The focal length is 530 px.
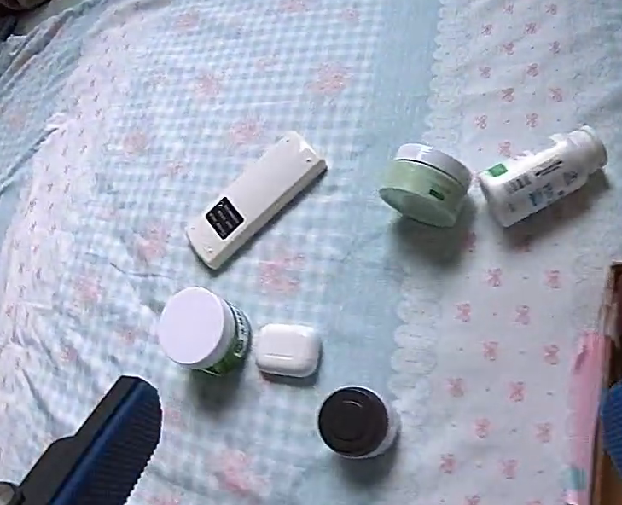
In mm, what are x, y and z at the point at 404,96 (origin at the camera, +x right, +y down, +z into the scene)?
(93, -158, 508)

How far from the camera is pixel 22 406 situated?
0.558m

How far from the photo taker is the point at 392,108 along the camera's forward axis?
0.508 m

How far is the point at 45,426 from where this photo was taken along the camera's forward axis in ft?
1.742

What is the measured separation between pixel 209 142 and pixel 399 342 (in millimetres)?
321

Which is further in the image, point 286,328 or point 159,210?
point 159,210

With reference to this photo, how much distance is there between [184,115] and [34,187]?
11.16 inches

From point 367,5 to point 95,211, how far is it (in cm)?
41.9

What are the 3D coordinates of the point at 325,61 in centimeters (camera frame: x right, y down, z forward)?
(1.3, -21.5, 56.5)

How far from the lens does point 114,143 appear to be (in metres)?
0.660

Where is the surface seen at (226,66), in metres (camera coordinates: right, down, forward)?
(-0.111, -0.232, 0.627)

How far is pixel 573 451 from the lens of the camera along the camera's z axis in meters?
0.333

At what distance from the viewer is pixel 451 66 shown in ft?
1.636

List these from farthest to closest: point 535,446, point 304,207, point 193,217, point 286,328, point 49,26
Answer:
point 49,26
point 193,217
point 304,207
point 286,328
point 535,446

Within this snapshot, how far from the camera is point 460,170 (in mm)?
404

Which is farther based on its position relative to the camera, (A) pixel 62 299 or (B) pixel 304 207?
(A) pixel 62 299

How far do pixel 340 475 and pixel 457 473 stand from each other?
0.095m

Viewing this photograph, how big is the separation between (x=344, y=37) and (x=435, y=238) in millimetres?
276

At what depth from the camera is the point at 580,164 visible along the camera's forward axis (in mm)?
374

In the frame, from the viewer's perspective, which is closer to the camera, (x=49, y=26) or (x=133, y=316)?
(x=133, y=316)

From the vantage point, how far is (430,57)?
1.682 feet

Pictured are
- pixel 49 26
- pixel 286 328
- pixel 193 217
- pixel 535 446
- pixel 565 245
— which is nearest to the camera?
pixel 535 446

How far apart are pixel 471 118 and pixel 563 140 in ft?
0.356
